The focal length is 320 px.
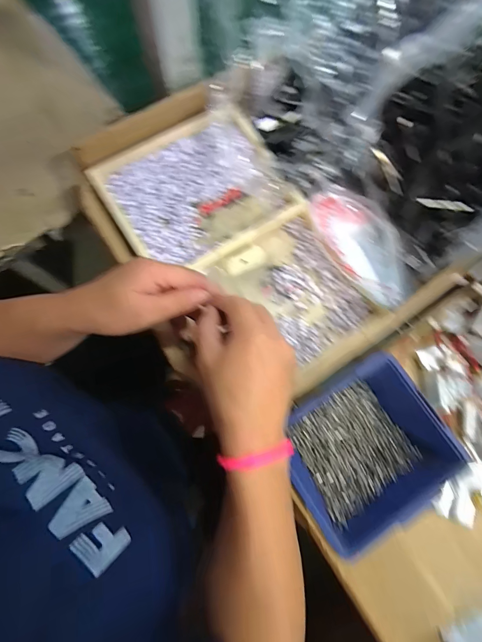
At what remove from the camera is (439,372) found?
34.0 cm

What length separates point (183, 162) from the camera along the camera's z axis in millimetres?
389

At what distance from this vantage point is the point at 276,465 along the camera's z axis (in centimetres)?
25.2

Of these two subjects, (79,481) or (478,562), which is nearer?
(79,481)

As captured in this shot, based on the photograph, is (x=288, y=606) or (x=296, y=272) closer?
(x=288, y=606)

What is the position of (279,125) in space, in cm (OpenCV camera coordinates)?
(4.6, -23.7, 38.8)

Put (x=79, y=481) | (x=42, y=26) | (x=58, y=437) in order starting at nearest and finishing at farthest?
1. (x=79, y=481)
2. (x=58, y=437)
3. (x=42, y=26)

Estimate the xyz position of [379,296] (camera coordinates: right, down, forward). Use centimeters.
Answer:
(14.2, -2.5, 32.9)

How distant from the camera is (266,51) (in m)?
0.367

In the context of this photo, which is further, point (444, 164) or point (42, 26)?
point (42, 26)

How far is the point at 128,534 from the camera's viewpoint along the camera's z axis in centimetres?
20.9

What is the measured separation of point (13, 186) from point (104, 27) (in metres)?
0.285

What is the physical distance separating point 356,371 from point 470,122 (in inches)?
10.04

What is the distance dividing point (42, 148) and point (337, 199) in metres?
0.368

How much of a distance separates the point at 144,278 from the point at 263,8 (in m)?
0.309

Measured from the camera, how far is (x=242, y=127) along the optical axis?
388mm

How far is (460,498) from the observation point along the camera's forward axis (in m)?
0.321

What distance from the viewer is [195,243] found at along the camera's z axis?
0.372m

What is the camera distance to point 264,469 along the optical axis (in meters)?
0.250

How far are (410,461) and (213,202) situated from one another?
34.9 centimetres

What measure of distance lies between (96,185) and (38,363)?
210 millimetres

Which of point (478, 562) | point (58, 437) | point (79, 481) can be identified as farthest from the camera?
point (478, 562)

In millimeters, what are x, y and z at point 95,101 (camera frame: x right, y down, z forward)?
(-190, -287, 421)
